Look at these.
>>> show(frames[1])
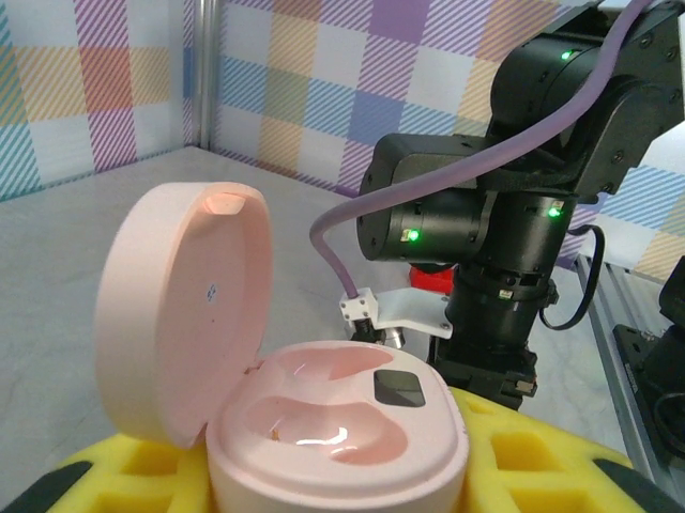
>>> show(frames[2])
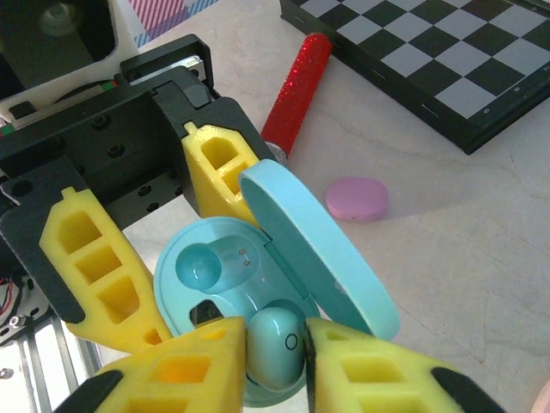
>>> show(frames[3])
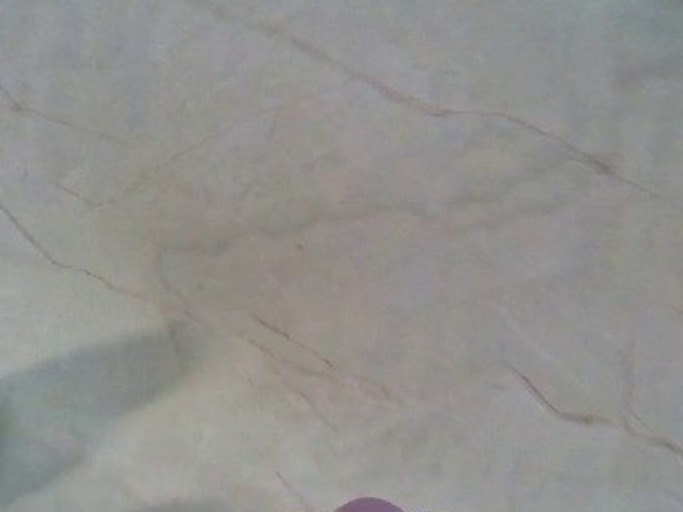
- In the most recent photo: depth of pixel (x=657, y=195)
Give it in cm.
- 13.4cm
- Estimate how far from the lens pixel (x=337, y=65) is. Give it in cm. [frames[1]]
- 72.0cm
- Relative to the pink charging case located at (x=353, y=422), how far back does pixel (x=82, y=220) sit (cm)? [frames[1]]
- 43.4cm
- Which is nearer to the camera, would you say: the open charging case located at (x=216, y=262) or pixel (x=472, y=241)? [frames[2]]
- the open charging case located at (x=216, y=262)
